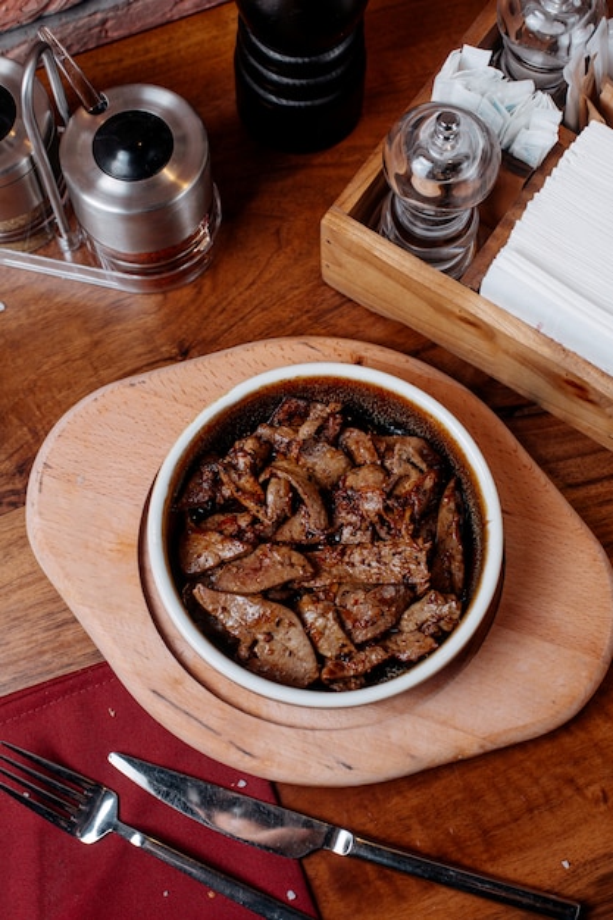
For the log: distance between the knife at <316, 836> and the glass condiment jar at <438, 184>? Approx. 305 millimeters.
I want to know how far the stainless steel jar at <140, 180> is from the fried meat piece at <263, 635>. Approx. 226 millimeters.
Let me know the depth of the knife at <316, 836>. Approx. 801 millimeters.
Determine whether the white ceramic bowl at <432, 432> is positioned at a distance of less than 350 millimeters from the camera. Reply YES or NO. NO.
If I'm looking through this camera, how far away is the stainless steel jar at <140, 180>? Approx. 835 millimeters.
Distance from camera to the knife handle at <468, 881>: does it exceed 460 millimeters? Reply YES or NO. YES.
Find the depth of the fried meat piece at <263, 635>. Approx. 778 millimeters.
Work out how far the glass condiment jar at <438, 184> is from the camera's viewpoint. Approx. 820 millimeters.
